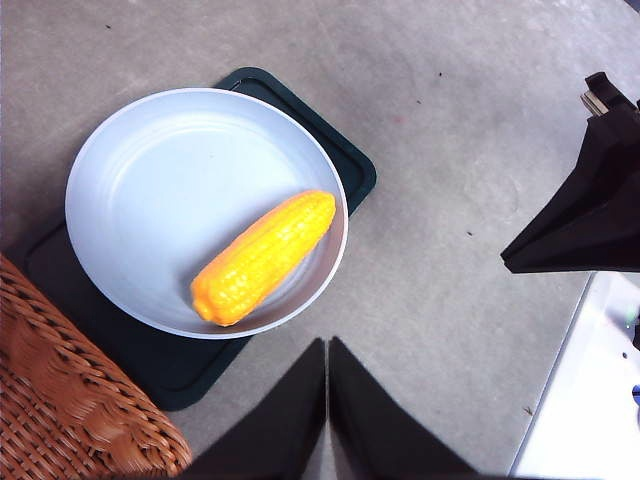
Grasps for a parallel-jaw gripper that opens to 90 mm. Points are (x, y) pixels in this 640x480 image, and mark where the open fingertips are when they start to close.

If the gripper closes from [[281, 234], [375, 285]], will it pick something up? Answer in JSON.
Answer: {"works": false, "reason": "finger_hits_object"}

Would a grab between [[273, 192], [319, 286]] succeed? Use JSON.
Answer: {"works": false, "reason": "too_narrow"}

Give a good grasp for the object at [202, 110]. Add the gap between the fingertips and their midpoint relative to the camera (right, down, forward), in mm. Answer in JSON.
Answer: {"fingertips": [[237, 225], [340, 269]], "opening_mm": 90, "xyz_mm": [-30, 6, 364]}

